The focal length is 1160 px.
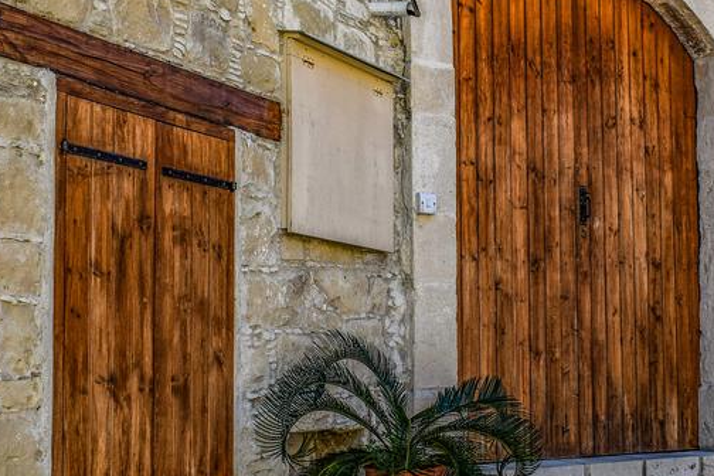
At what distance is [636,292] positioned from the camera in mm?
6299

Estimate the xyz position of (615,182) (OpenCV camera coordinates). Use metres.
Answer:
(1.41, -0.31, 6.29)

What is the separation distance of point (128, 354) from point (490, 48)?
2.81m

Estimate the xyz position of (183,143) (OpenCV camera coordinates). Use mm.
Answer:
(-622, -336, 4210)

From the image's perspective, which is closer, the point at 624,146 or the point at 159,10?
the point at 159,10

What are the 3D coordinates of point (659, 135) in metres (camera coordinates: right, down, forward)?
(1.70, -0.58, 6.49)

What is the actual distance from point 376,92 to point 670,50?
224 cm

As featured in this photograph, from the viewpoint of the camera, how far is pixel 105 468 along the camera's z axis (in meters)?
3.80

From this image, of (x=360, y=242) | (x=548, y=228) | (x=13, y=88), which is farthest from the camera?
(x=548, y=228)

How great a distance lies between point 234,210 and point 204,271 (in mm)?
297

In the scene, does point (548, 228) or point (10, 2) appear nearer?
point (10, 2)

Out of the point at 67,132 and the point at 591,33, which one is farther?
the point at 591,33

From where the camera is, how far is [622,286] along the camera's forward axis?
6.24 m

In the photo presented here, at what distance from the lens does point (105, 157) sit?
3.88m

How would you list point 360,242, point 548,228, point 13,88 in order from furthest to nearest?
point 548,228 > point 360,242 > point 13,88

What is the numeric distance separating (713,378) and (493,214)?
1664 mm

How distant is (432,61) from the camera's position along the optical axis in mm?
5493

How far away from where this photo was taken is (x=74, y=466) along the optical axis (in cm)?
369

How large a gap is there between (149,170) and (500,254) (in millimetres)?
2283

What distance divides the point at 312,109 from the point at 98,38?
3.74 ft

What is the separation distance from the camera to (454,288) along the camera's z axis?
541 centimetres

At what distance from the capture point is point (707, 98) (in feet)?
21.5

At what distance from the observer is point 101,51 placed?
392 centimetres
